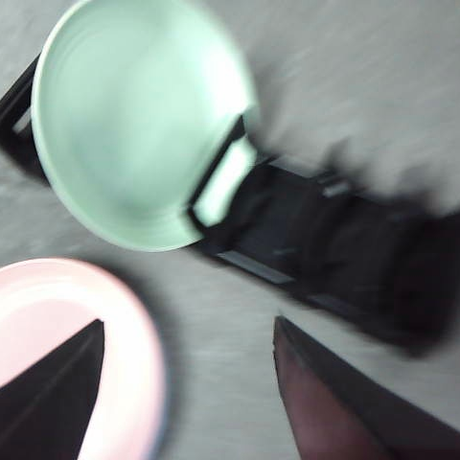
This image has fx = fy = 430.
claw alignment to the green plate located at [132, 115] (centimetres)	left 4.4, up 3.1
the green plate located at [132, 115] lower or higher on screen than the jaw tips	higher
